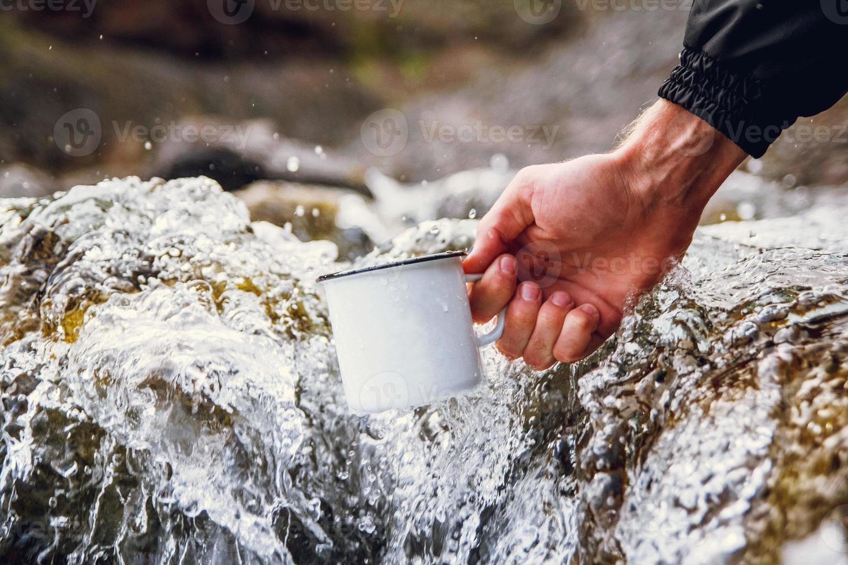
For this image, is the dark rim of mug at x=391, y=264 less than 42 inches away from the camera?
yes
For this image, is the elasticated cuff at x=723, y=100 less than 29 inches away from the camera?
yes
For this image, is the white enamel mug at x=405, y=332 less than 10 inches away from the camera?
no
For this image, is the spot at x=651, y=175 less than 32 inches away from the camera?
yes
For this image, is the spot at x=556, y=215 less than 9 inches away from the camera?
no
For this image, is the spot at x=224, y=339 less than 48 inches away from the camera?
yes
